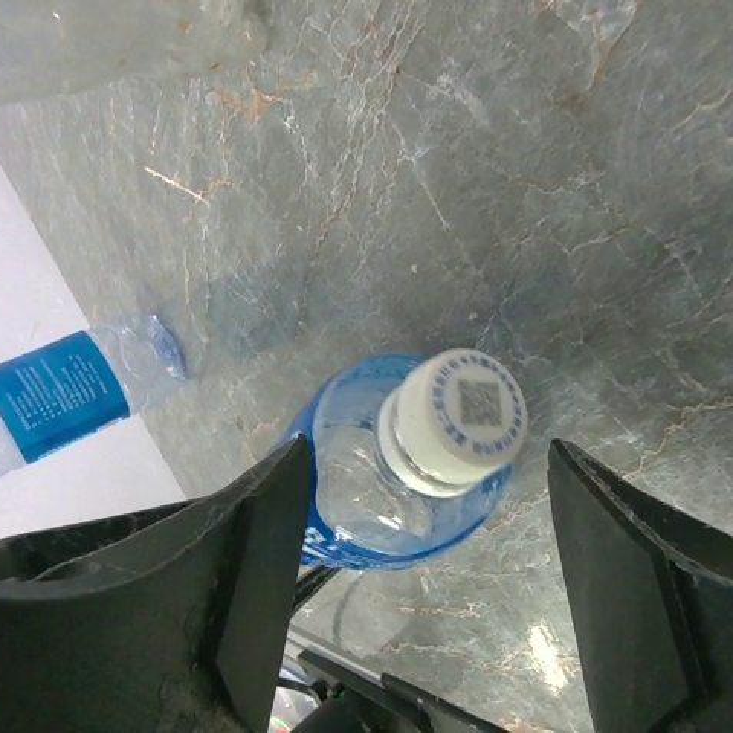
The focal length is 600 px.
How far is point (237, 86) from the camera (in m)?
0.217
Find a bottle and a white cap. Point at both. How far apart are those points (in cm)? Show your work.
Bottle: pixel (29, 405), depth ≈ 34.4 cm
White cap: pixel (449, 449), depth ≈ 13.6 cm
Gap across the image ≈ 24.0 cm
Depth gap = 34.4 - 13.6 = 20.8 cm
Straight-line distance = √(gap across the image² + depth gap²) = √(24.0² + 20.8²) = 31.8 cm
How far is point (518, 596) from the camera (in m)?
0.228
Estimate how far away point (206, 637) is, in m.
0.080
